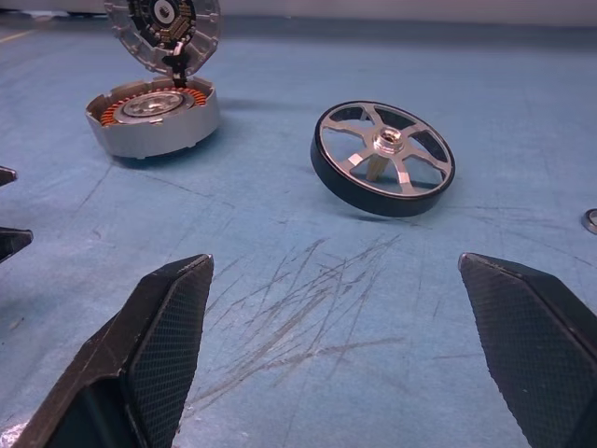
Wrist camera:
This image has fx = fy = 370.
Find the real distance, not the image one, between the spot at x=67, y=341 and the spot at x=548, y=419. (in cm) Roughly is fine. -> Roughly 18 centimetres in a straight line.
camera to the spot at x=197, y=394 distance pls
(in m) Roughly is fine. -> Approximately 0.14 metres.
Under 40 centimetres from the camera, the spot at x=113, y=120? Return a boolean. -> true
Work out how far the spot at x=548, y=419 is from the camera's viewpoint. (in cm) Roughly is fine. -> Approximately 7 centimetres.
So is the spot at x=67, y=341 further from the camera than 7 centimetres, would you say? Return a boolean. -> true
